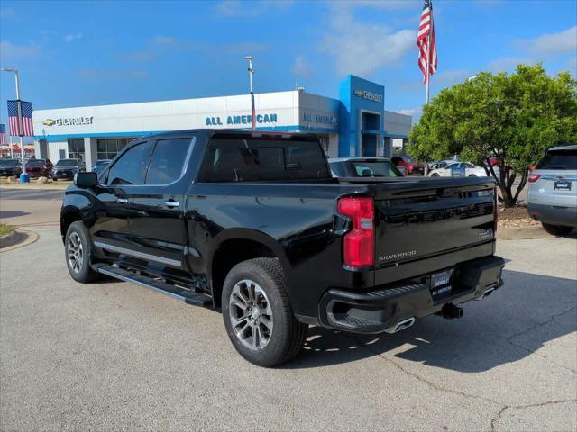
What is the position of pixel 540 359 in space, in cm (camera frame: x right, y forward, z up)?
(206, 397, -118)

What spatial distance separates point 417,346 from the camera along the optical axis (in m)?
4.27

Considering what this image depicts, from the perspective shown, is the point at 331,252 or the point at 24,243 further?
the point at 24,243

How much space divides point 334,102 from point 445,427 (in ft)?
130

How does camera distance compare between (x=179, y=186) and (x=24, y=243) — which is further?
(x=24, y=243)

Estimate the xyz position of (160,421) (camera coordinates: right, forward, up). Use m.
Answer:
(-0.80, 3.04, -1.29)

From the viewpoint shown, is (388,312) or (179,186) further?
(179,186)

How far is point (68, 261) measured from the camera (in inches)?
256

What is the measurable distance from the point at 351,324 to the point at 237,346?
3.88 feet

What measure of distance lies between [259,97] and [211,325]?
35607 millimetres

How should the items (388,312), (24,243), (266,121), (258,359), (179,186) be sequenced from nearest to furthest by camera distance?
(388,312), (258,359), (179,186), (24,243), (266,121)

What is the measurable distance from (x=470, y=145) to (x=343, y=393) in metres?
9.31

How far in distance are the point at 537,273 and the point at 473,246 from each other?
3328 millimetres

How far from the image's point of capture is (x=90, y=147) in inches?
1834

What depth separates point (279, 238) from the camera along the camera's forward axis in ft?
11.5

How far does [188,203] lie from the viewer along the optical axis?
4305mm

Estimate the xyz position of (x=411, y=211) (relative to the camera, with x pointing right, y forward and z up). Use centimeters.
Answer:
(86, 338, 3)

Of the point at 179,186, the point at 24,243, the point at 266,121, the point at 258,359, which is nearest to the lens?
the point at 258,359

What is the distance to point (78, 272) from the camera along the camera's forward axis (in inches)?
247

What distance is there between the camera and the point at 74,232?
630cm

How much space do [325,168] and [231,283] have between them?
83.6 inches

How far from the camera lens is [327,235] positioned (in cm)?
323

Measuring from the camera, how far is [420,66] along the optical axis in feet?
68.1
